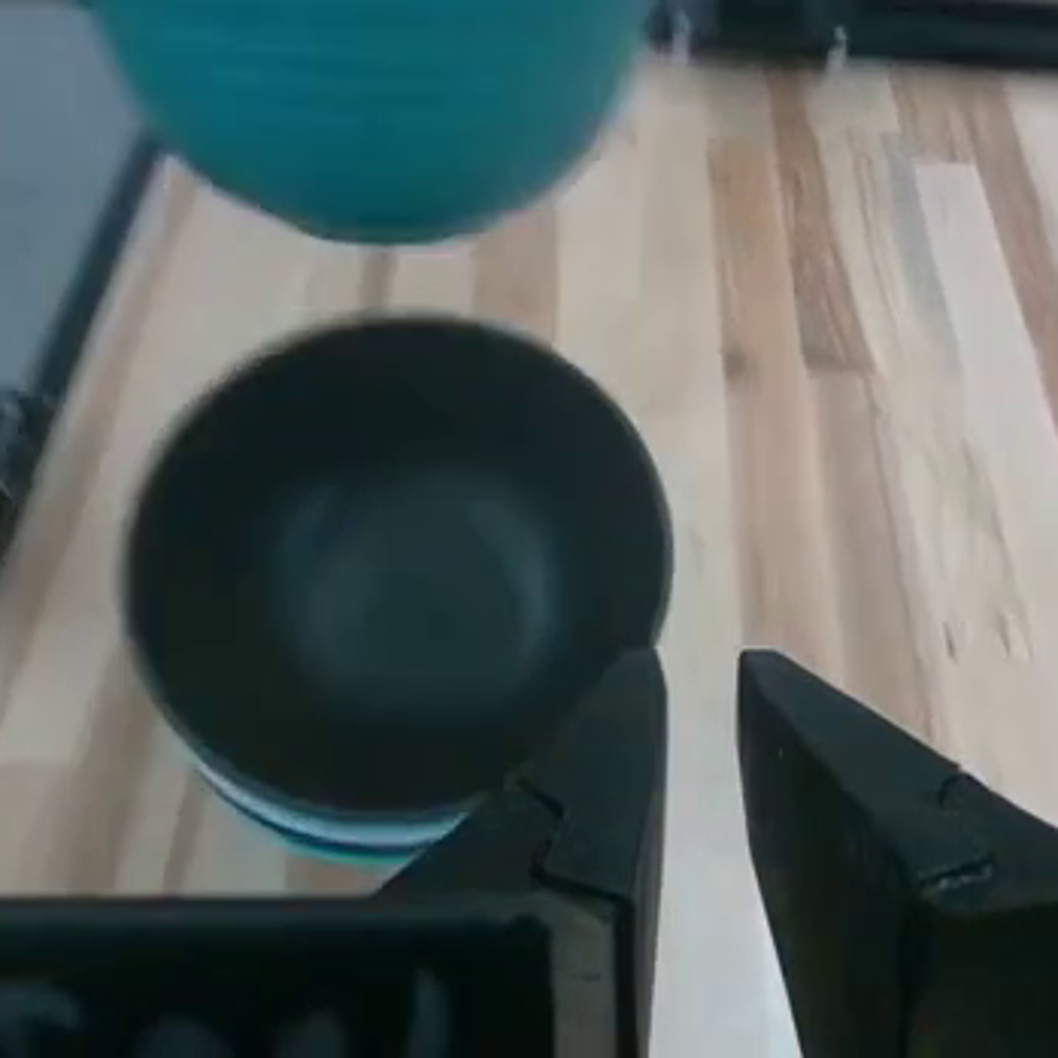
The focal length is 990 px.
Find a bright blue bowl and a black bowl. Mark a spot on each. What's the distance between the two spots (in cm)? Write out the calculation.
Bright blue bowl: at (380, 98), depth ≈ 21.8 cm
Black bowl: at (401, 556), depth ≈ 32.1 cm
Difference in the image plane ≈ 10.7 cm
Depth difference = 32.1 - 21.8 = 10.3 cm
Total distance = sqrt(difference in the image plane^2 + depth difference^2) = sqrt(10.7^2 + 10.3^2) = 14.9 cm
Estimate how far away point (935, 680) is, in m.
0.429
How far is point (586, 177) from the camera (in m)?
0.590
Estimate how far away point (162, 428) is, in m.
0.466
